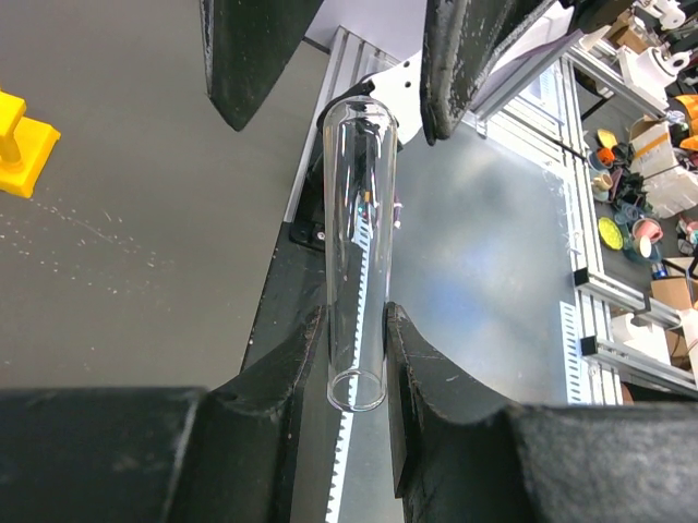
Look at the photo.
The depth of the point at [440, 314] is 56.8 centimetres.
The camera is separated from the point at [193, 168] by 48.3 centimetres.
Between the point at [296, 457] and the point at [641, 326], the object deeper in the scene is the point at [641, 326].
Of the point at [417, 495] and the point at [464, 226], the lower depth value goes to the point at [417, 495].
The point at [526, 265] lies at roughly 69.1 centimetres from the camera.
